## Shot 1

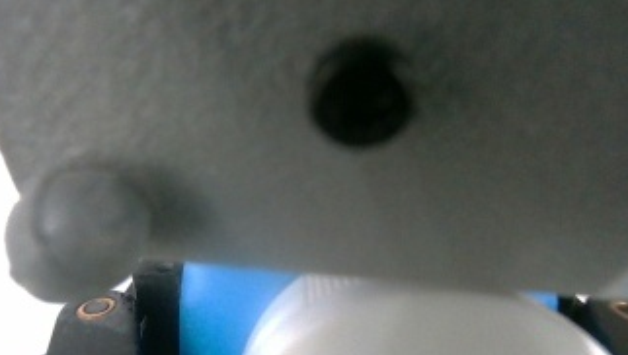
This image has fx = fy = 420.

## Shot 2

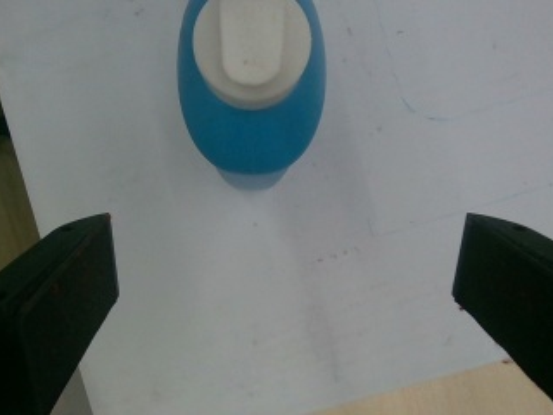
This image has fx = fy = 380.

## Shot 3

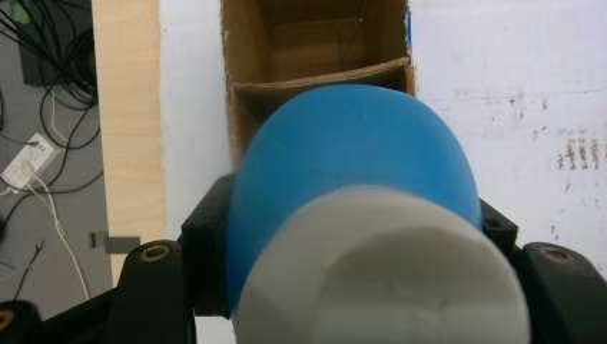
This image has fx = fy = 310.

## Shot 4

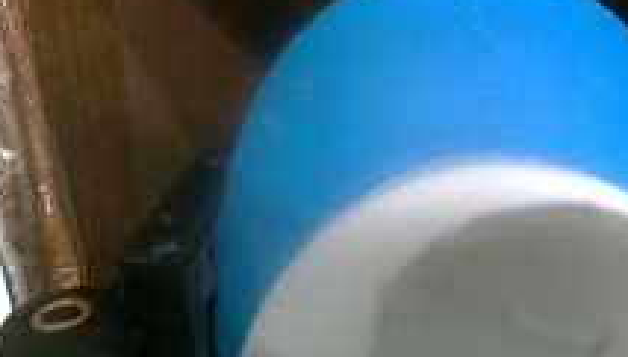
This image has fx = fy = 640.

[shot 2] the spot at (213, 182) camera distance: 28.9 centimetres
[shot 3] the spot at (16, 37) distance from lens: 103.5 centimetres
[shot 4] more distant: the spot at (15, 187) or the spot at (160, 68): the spot at (160, 68)
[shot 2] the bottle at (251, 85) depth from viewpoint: 9.4 centimetres
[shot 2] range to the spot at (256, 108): 11.4 centimetres
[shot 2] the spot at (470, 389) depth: 30.6 centimetres
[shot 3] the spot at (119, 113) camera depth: 36.7 centimetres
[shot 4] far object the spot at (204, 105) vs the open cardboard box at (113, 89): the spot at (204, 105)
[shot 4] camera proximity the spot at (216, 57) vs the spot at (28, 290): the spot at (28, 290)
